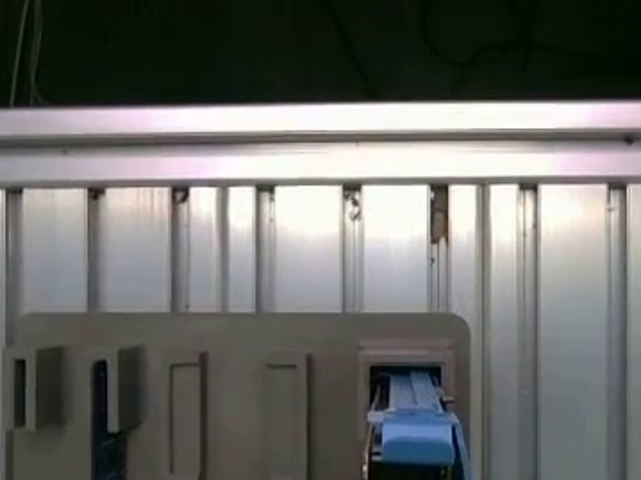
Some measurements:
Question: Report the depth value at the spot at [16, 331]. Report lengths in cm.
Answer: Estimated at 33.3 centimetres.

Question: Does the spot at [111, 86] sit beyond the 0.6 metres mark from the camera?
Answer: yep

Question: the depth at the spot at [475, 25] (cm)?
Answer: Around 112.5 centimetres.

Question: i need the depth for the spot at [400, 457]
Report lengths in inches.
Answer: Roughly 6.1 inches.

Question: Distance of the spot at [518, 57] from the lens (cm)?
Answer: Estimated at 111.1 centimetres.

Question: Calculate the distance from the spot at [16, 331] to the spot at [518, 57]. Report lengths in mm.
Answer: 958 millimetres or so.

